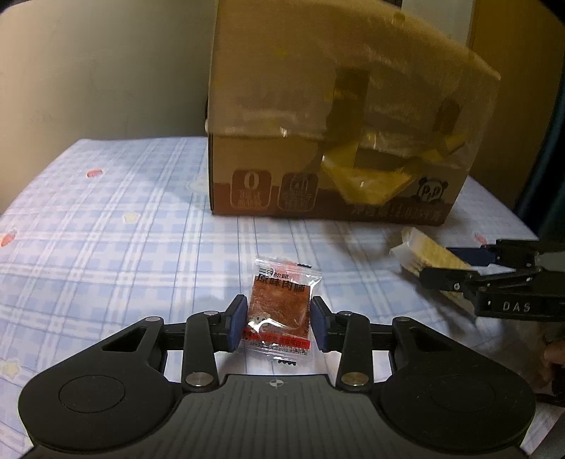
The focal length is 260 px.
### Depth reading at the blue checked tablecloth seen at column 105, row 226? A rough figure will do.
about 228 millimetres

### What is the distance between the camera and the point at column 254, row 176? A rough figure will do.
about 233 millimetres

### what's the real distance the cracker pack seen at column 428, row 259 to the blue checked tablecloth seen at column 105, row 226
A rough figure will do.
about 307 millimetres

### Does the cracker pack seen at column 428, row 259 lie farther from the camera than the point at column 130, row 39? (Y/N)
N

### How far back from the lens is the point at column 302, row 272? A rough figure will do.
about 175 millimetres

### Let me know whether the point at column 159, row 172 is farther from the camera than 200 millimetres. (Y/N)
Y

